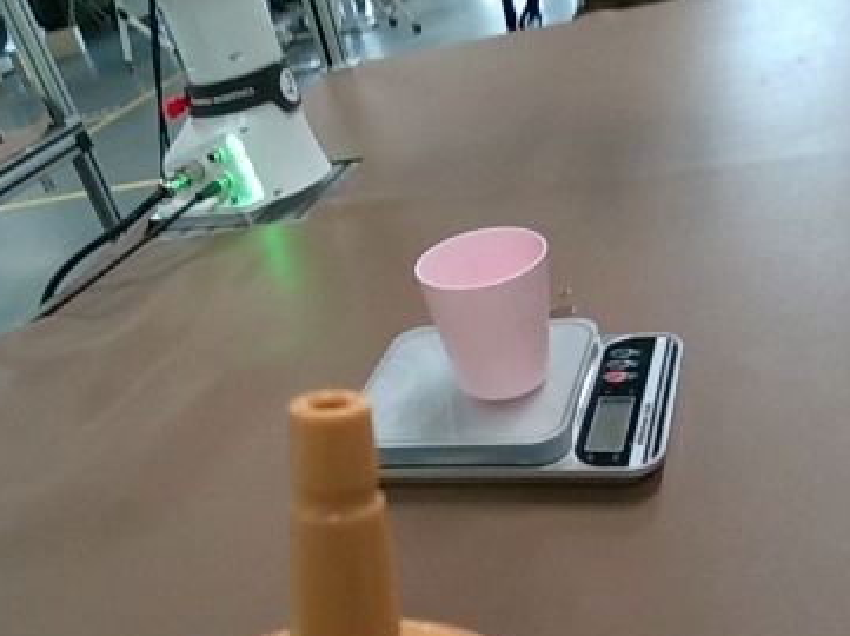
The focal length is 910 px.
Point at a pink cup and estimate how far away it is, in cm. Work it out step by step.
Pixel: (483, 326)
Endpoints: (481, 229), (481, 399)
Apparent size = 399 − 229 = 170 px
Real size ≈ 10.3 cm
Depth = focal length × real size / apparent size = 910 × 10.3 / 170 = 55.1 cm
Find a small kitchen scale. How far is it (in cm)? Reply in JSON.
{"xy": [594, 422], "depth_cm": 53.7}
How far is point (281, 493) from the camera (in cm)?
58.9
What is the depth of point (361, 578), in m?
0.10
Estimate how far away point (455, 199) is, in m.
0.96
